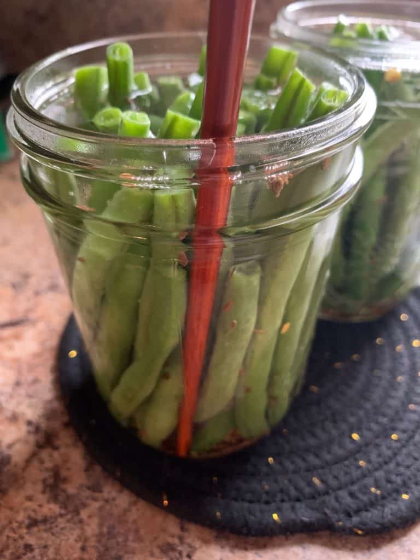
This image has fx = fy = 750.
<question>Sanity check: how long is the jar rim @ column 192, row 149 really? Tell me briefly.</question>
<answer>Looks like 0.086 m.</answer>
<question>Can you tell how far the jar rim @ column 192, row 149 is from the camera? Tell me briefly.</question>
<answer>0.165 m from the camera.</answer>
